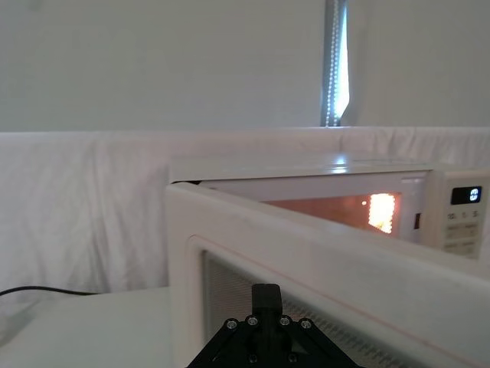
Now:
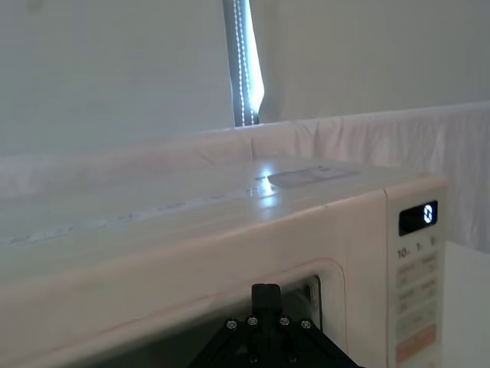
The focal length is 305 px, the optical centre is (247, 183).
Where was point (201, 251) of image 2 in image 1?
[338, 184]
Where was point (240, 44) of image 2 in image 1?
[334, 60]
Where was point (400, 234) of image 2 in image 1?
[451, 203]
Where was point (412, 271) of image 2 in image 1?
[457, 231]
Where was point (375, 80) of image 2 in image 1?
[450, 98]
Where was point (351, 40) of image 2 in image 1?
[432, 61]
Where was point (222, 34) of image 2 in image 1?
[320, 51]
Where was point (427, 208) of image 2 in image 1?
[474, 190]
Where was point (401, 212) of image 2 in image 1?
[454, 188]
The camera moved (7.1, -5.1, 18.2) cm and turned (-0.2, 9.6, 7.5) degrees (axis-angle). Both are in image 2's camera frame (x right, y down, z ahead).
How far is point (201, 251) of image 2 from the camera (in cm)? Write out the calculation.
In image 1: (338, 184)
Lens distortion: small
Without the rotation = (338, 184) rotated by (0.2, -9.6, -7.5) degrees = (284, 175)
Parallax in x = 284 − 201 = 83 px
Pixels from centre = 284 − 247 = 37 px
Depth = (focal length × move right − pixels from centre × move ahead) ÷ parallax = (305 × 7.1 − 37 × 18.2) ÷ 83 = (2165.5 − 673.4) ÷ 83 = 1492.1 ÷ 83 = 18.0 cm
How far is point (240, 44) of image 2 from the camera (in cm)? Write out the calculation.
In image 1: (334, 60)
Lens distortion: small
Without the rotation = (334, 60) rotated by (0.2, -9.6, -7.5) degrees = (265, 56)
Parallax in x = 265 − 240 = 25 px
Pixels from centre = 265 − 247 = 18 px
Depth = (focal length × move right − pixels from centre × move ahead) ÷ parallax = (305 × 7.1 − 18 × 18.2) ÷ 25 = (2165.5 − 327.6) ÷ 25 = 1837.9 ÷ 25 = 73.5 cm
